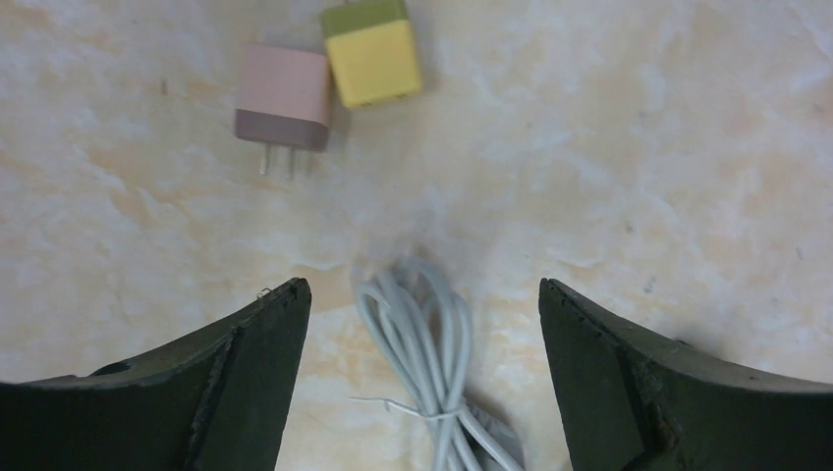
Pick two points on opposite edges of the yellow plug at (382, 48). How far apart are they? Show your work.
Real span ~ 4.0 cm
Edges: (330, 61), (413, 42)
Apparent span = sqrt((413 - 330)**2 + (61 - 42)**2) = 85 px
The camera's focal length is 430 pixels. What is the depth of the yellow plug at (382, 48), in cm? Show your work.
Distance from the camera = focal length * real span / apparent span = 430 * 4.0 / 85 = 20.2 cm
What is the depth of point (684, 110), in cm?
23.3
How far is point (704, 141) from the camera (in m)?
0.236
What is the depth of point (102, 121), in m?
0.223
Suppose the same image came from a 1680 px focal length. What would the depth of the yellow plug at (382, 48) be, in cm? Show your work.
Distance from the camera = focal length * real span / apparent span = 1680 * 4.0 / 85 = 79.1 cm
